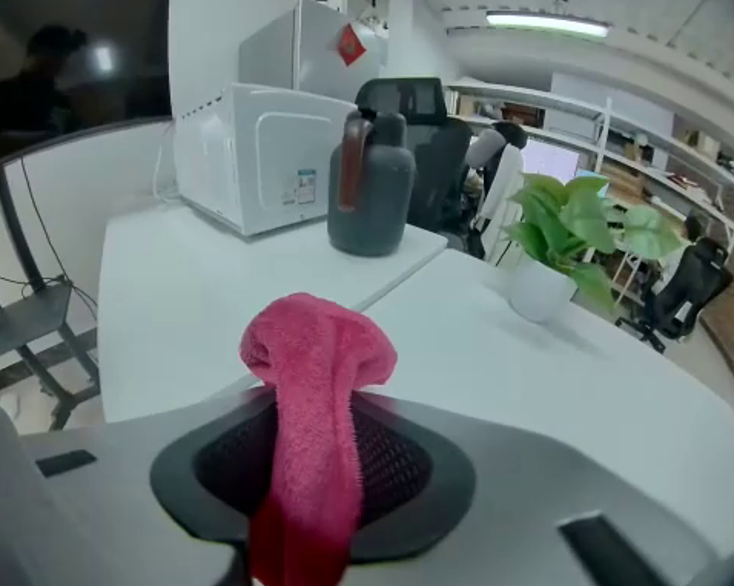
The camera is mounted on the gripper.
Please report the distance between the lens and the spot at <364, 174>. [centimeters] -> 29.3
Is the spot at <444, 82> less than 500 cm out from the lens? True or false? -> true
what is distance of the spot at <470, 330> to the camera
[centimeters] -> 28.9
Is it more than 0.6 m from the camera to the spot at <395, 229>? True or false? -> false
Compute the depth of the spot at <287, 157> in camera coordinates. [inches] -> 13.6
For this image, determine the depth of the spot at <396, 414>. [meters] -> 0.087
